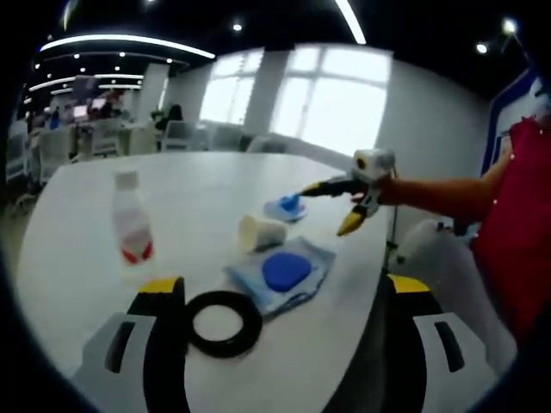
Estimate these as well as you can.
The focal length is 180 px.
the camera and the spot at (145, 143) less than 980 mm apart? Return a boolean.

False

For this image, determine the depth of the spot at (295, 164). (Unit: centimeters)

147.2 cm

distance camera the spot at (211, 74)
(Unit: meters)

3.581 m

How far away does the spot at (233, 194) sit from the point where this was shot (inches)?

23.6 in

